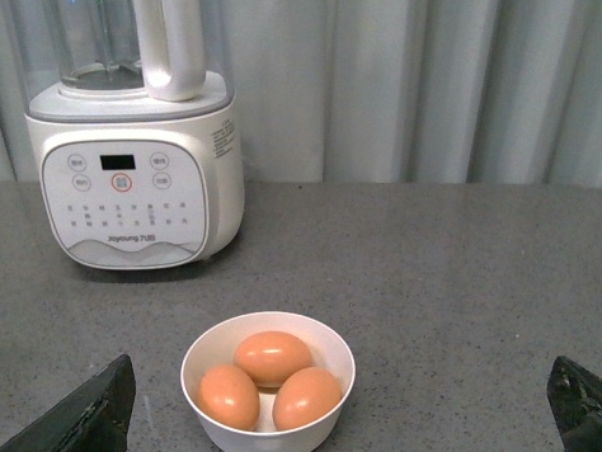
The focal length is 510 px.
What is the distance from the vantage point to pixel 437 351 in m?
0.43

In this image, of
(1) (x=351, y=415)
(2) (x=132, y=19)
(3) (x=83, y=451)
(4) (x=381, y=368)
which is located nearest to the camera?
(3) (x=83, y=451)

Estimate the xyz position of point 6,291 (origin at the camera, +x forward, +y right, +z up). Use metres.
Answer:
(0.506, -0.301, -0.067)

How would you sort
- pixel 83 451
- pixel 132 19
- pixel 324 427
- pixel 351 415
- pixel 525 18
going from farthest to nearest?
pixel 525 18 > pixel 132 19 > pixel 351 415 > pixel 324 427 > pixel 83 451

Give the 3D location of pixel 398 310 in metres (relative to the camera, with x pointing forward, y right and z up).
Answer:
(0.478, 0.092, -0.081)

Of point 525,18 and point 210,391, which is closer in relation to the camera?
point 210,391

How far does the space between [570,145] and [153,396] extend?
69.7 centimetres

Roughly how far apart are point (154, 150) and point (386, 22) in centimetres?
36.8

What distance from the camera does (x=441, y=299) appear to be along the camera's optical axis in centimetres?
49.5

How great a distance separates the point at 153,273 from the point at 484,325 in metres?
0.34

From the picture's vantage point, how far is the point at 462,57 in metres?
0.69

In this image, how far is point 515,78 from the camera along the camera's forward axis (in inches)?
28.37

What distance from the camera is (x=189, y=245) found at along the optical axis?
0.50 metres

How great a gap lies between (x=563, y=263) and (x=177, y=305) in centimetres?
41.5

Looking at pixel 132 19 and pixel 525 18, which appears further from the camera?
pixel 525 18

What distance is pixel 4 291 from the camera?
506mm

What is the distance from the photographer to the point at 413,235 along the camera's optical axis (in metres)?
0.61

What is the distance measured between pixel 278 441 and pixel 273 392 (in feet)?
0.22

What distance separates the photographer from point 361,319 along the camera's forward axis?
46.6cm

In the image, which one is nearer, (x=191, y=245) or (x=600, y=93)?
(x=191, y=245)

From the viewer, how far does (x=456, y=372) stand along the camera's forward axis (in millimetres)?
404

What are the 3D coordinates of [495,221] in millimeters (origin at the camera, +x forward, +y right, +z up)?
(645, 247, 5)

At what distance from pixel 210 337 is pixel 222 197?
173mm
